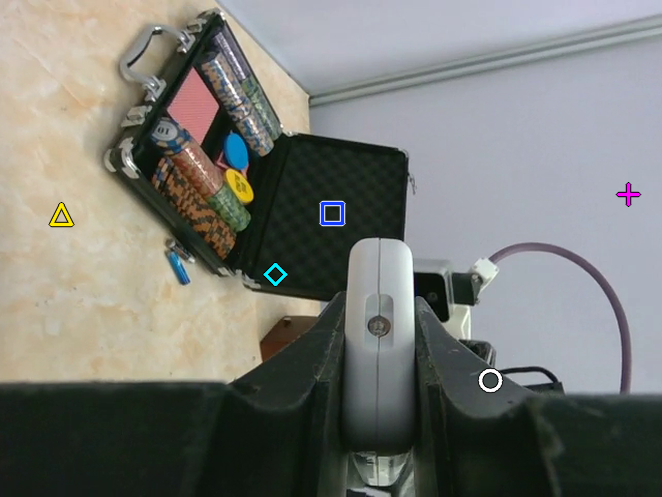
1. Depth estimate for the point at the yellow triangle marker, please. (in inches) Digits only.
16
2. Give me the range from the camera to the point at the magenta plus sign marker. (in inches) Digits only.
31
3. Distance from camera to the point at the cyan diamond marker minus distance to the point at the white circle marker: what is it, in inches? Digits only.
21
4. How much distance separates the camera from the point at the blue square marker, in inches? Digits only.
27
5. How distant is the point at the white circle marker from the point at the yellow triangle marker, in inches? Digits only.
17
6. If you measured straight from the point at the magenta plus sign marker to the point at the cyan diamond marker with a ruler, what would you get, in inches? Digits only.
26
